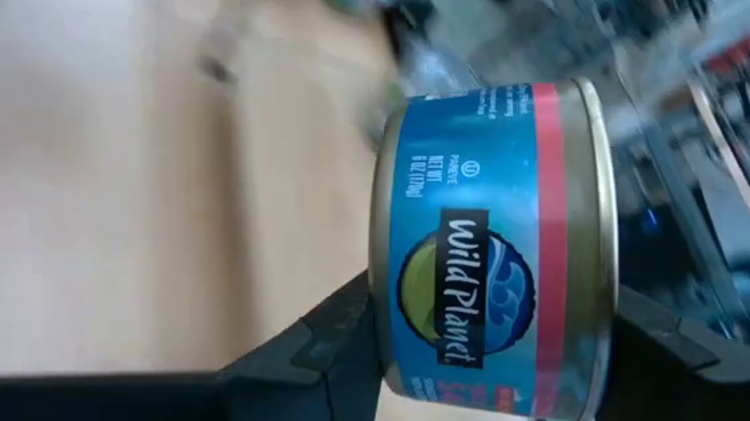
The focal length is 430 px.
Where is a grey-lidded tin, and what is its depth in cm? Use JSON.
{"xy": [493, 220], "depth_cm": 7.6}
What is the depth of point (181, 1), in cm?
32.2
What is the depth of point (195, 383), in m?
0.036
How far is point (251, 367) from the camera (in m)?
0.060
